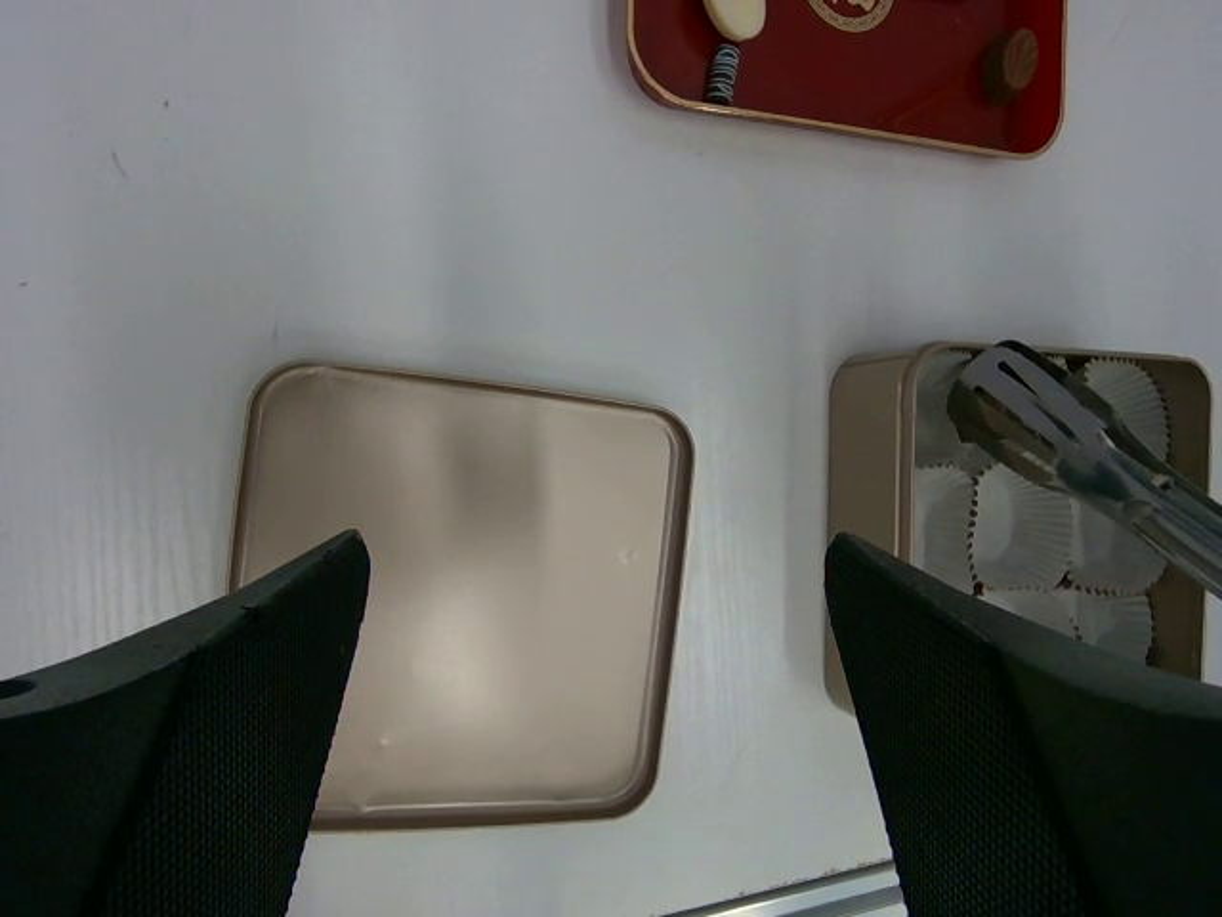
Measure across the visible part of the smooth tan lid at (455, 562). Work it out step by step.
True size ≈ 18.6 cm
Edge pixels: (428, 822), (475, 385)
Size in the image = √((475 - 428)² + (822 - 385)²) = 440 px
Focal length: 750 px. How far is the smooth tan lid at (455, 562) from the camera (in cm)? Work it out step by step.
Depth = focal length × true size / size in the image = 750 × 18.6 / 440 = 31.7 cm
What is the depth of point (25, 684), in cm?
7.9
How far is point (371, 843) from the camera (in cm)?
31.0
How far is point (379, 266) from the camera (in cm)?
30.5
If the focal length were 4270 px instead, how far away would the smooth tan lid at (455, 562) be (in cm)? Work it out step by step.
Depth = focal length × true size / size in the image = 4270 × 18.6 / 440 = 180.5 cm
